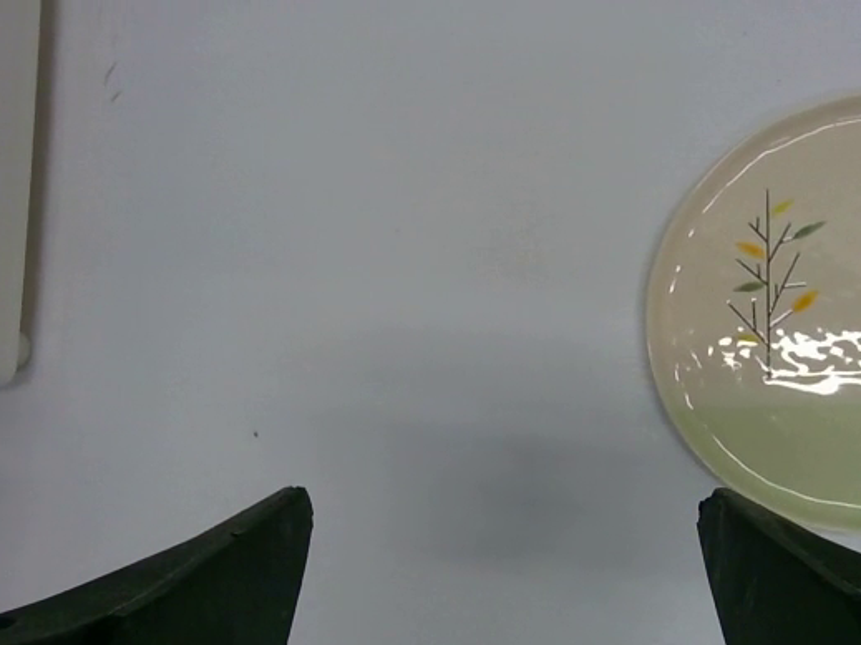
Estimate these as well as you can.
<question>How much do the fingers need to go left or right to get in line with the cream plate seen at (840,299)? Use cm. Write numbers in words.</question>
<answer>Sixteen centimetres right.</answer>
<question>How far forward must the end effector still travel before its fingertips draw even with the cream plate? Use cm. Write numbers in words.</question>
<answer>Sixteen centimetres.</answer>
